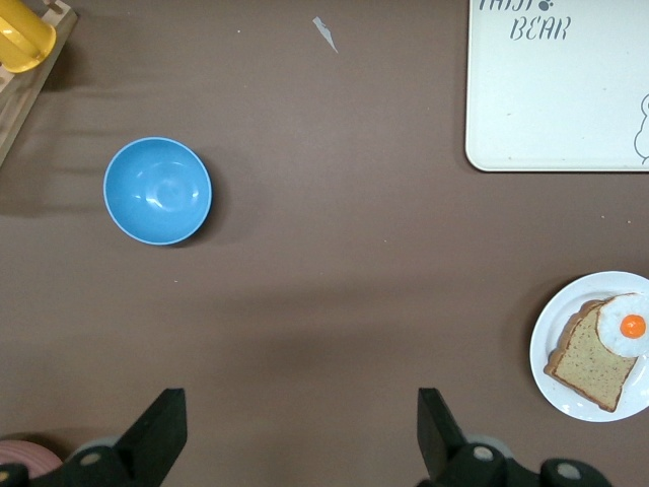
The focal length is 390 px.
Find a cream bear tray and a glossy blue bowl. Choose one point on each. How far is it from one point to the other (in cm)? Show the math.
Cream bear tray: pixel (558, 91), depth ≈ 54.3 cm
Glossy blue bowl: pixel (157, 192), depth ≈ 52.8 cm
Offset across the image ≈ 56.9 cm
Depth offset = 54.3 - 52.8 = 1.5 cm
Distance = √(offset across the image² + depth offset²) = √(56.9² + 1.5²) = 56.9 cm
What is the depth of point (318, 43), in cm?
52.8
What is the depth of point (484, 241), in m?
0.56
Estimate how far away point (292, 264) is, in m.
0.56
